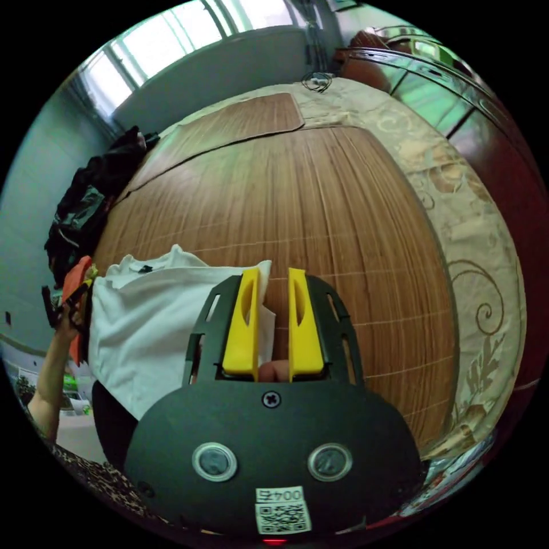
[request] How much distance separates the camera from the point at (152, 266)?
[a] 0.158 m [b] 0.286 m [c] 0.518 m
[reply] b
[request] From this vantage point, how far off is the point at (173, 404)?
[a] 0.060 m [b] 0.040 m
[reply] b
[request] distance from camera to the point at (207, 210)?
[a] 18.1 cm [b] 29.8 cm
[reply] b
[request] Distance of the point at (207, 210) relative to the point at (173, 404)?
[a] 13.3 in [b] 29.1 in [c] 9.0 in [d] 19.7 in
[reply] a
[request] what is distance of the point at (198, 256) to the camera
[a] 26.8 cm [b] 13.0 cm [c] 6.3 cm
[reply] a
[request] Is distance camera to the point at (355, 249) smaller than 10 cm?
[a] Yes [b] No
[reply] b
